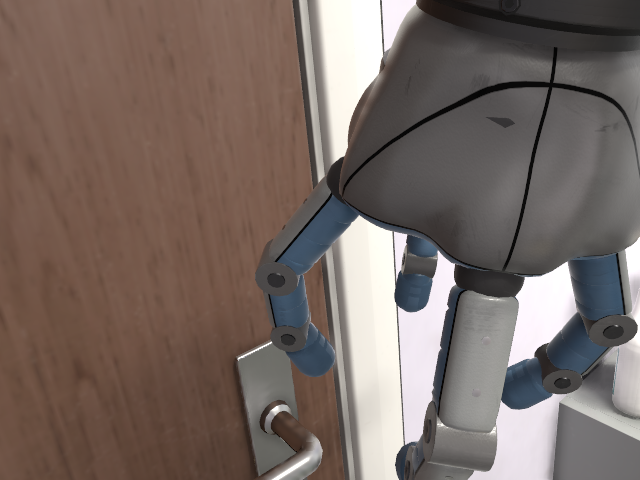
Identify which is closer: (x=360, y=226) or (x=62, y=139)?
(x=62, y=139)

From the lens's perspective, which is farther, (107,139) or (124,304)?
(124,304)

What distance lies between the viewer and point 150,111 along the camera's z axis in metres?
0.27

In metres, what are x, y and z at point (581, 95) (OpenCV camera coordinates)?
(0.052, -0.029, 0.099)

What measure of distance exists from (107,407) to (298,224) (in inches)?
8.20

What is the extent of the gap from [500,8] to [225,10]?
0.737 feet

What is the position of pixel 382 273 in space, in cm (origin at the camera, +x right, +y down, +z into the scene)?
(4.9, 2.6, 39.2)

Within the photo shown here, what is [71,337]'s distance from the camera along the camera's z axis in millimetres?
272

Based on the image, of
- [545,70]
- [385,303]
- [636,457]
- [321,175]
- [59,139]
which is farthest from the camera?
[636,457]

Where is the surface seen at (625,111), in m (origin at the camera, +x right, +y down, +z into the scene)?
(0.062, -0.026, 0.102)

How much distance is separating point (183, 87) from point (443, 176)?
21.0 centimetres

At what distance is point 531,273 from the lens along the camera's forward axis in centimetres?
11.1

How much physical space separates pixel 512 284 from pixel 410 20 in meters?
0.07

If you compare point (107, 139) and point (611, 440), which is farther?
point (611, 440)

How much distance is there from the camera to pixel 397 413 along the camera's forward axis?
0.45 meters

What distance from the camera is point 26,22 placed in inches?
8.98

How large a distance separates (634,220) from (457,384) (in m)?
0.06

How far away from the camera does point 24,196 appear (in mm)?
243

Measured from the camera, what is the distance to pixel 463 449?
0.390ft

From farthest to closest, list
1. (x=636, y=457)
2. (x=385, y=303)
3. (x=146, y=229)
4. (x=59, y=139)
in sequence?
(x=636, y=457) > (x=385, y=303) > (x=146, y=229) > (x=59, y=139)

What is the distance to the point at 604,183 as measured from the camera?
104 mm

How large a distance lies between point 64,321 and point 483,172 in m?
0.24

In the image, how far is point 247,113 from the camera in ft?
1.01
